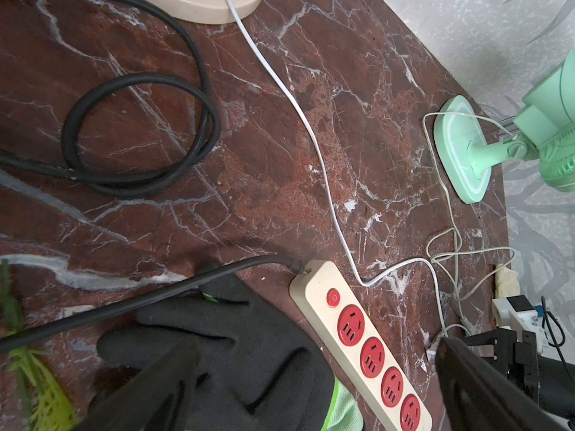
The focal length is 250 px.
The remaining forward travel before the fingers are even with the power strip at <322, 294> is 11.7cm.
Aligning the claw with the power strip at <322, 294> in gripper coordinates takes 0.5cm right and 8.6cm down.
